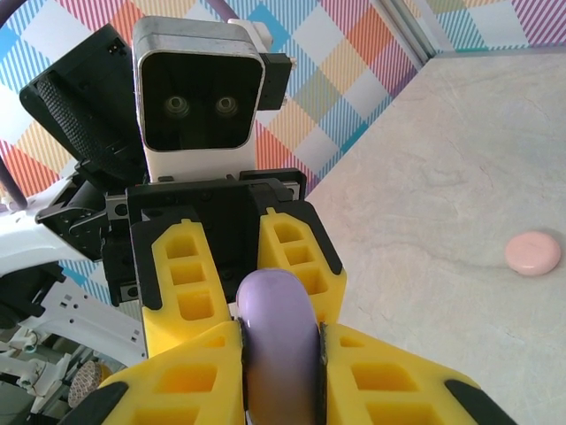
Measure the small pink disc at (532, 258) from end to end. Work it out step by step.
Real size ≈ 4.8 cm
Endpoints: (532, 231), (532, 275)
Apparent size = 275 - 231 = 44 px
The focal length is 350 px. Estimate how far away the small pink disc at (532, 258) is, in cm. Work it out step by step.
Depth = focal length × real size / apparent size = 350 × 4.8 / 44 = 38.2 cm
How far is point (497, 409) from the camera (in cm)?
5.3
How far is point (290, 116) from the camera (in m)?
0.781
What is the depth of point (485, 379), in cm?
33.8
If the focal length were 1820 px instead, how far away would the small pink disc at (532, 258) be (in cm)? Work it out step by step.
Depth = focal length × real size / apparent size = 1820 × 4.8 / 44 = 198.5 cm
